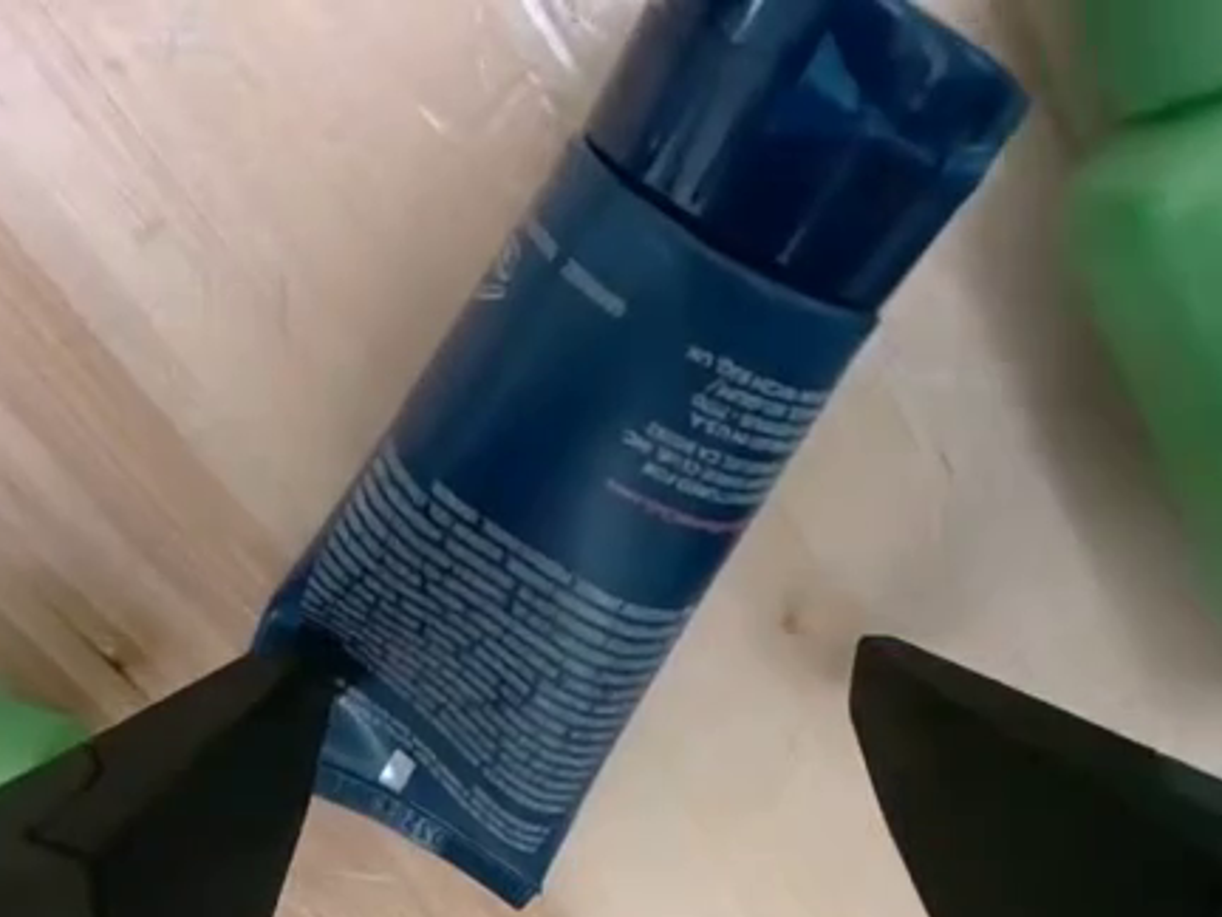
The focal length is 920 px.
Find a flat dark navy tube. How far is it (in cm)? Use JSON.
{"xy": [652, 425], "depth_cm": 7.8}
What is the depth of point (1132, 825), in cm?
6.5
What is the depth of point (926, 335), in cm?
9.3
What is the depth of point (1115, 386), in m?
0.095
